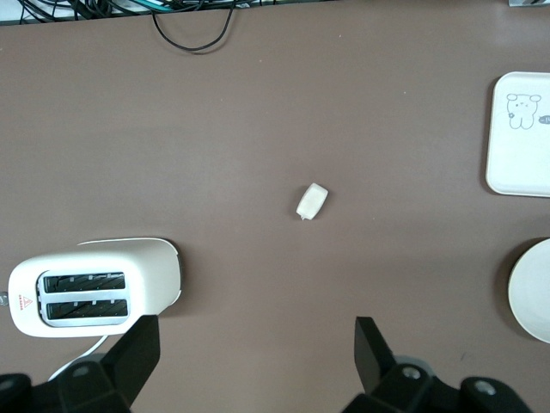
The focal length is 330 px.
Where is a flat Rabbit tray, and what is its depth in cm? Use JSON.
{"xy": [520, 138], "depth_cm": 61.0}
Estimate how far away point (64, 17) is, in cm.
65.3
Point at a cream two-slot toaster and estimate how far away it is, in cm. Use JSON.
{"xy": [90, 288], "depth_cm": 53.3}
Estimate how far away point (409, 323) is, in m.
0.635
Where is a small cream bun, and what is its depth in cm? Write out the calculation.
Pixel: (311, 202)
Edge pixels: (303, 219), (320, 185)
Apparent span = √((320 - 303)² + (219 - 185)²) = 38 px
True span ≈ 7.0 cm
Depth = focal length · true span / apparent span = 330 · 7.0 / 38 = 60.8 cm
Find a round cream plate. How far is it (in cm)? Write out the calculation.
Pixel: (533, 293)
Edge pixels: (528, 249), (528, 333)
Apparent span = 333 - 249 = 84 px
True span ≈ 15.2 cm
Depth = focal length · true span / apparent span = 330 · 15.2 / 84 = 59.7 cm
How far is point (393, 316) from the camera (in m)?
0.636
